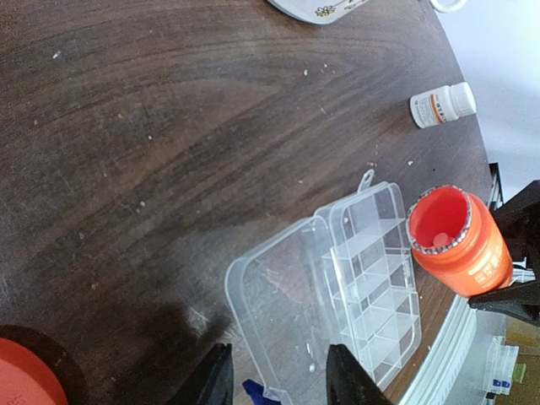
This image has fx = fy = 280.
1. Leaving out the nearer of the cap at 461,96 and the orange bottle at 456,240 to the camera, is the orange bottle at 456,240 the one left?
no
2. If depth is the z coordinate along the optical axis, pointing away from the lens, is the depth of the cap at 461,96 lower than that of the orange bottle at 456,240?
no
3. Scanning sideways across the image, starting from which edge, left or right, would the orange bottle at 456,240 turn up later?
left
4. Drag the cap at 461,96 horizontally toward the nearest side edge of the frame. Which of its sides is at the front, right or left?
right
5. If someone accidentally deleted half the image and the orange bottle at 456,240 vanished, which half went, right or left?
right
6. For someone standing opposite the camera and facing it, is the cap at 461,96 to their left or right of the lid at 329,282?
left
